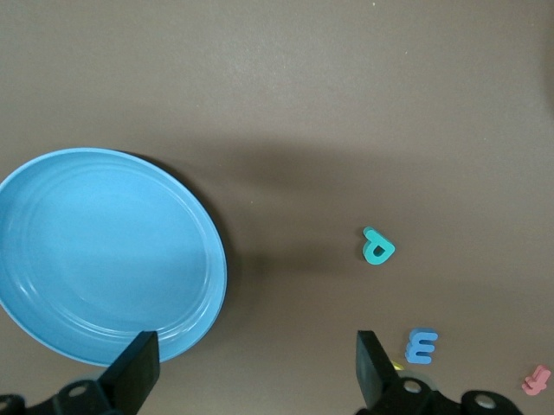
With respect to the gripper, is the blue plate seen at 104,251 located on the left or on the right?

left

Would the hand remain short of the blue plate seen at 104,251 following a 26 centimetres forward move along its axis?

no

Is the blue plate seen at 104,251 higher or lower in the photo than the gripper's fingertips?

higher

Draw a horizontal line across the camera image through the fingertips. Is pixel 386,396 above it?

no

